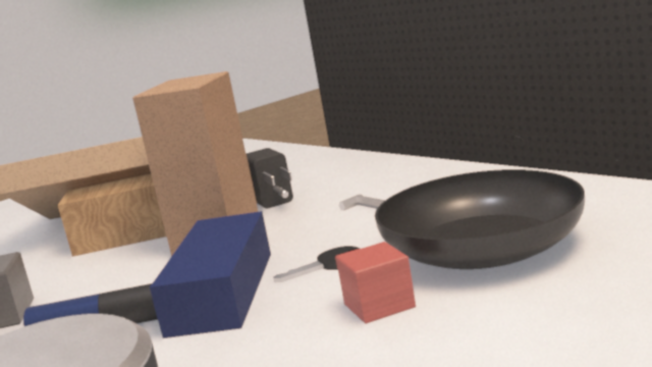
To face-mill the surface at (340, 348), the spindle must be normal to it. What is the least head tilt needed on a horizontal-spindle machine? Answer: 90 deg
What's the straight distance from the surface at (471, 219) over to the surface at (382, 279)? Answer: 10.8 centimeters
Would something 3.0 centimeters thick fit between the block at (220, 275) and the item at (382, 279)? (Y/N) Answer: Y
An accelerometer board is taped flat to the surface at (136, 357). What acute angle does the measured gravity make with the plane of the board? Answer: 46 deg
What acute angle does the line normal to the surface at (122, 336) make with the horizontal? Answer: 90 deg
